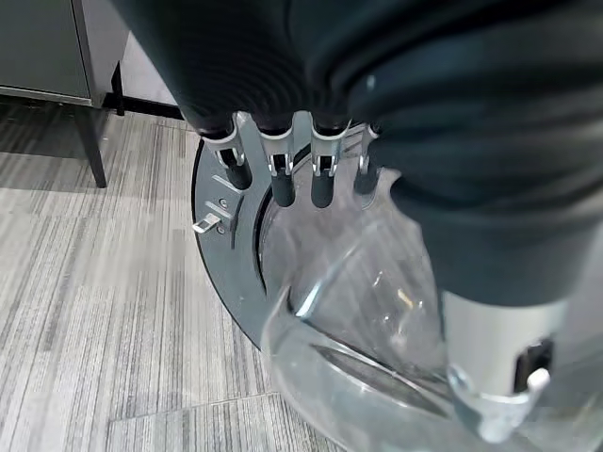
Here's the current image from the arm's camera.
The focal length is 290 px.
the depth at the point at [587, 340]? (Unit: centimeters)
16 cm

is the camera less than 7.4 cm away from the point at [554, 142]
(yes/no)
yes

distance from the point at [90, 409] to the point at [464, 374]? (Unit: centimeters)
65 cm

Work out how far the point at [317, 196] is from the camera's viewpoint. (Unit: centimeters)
17 cm

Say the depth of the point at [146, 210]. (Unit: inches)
32 in

